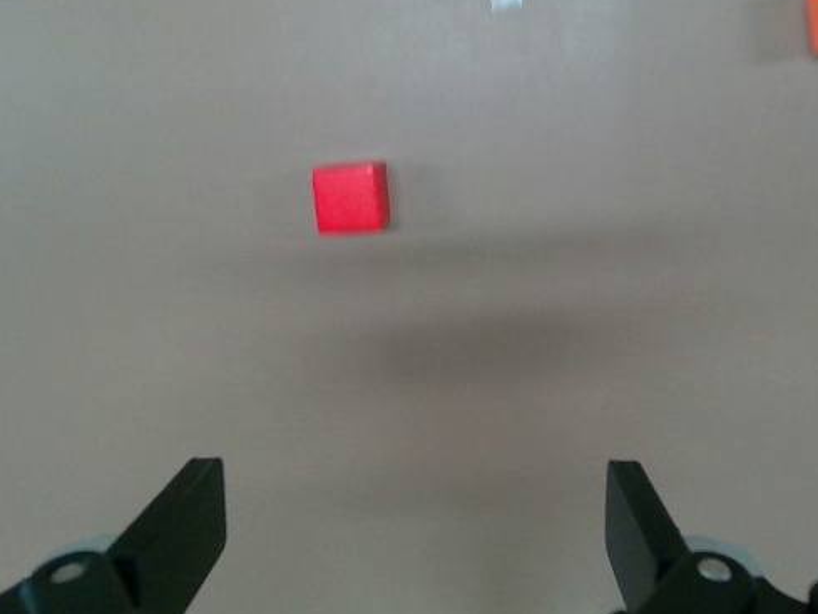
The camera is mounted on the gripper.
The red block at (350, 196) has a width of 5.5 centimetres.
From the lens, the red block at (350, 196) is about 49.3 centimetres away.
